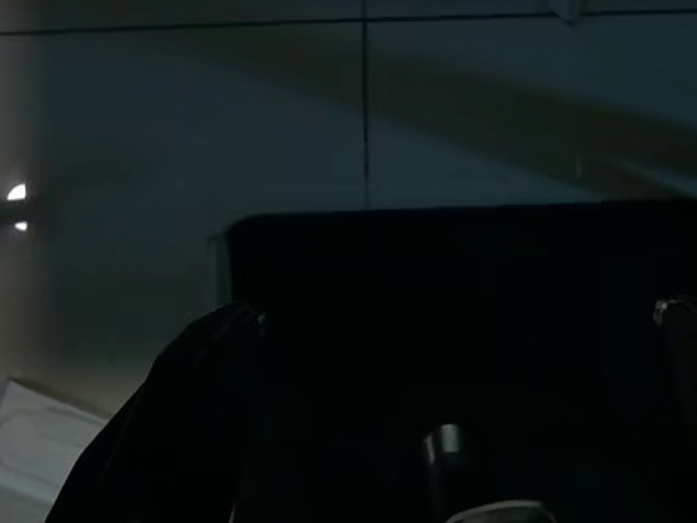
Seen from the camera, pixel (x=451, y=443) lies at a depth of 606 mm.
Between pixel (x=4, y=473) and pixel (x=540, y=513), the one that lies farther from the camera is pixel (x=4, y=473).
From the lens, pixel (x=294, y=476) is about 624 mm away.
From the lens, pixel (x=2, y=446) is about 652 mm away.
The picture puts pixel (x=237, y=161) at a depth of 645 mm.
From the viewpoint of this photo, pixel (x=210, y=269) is 641 mm away.
